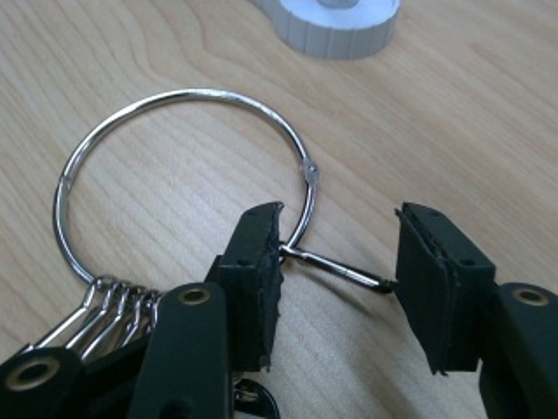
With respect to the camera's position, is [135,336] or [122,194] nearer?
[135,336]

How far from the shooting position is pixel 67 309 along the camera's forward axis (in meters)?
0.11

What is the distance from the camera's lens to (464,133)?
5.82 inches

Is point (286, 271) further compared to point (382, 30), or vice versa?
point (382, 30)

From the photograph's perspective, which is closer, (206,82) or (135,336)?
(135,336)

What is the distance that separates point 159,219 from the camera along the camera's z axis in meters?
0.13

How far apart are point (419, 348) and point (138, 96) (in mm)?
136

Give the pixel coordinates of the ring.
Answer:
[183,166]

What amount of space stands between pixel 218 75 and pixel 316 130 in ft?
0.16

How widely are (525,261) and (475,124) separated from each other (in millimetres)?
61

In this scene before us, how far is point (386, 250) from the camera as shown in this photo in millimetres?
121

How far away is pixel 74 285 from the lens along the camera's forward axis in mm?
114

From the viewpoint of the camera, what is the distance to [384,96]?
0.516ft

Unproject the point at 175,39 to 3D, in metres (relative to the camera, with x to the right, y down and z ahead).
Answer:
(-0.046, -0.076, 0.173)

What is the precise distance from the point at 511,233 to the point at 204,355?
11.5cm

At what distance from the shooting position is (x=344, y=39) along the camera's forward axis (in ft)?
0.53

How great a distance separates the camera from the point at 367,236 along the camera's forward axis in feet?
0.41

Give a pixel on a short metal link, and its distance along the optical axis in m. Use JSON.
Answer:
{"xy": [335, 266], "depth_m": 0.116}

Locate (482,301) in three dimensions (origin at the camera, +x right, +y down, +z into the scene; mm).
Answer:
(37, 17, 67)
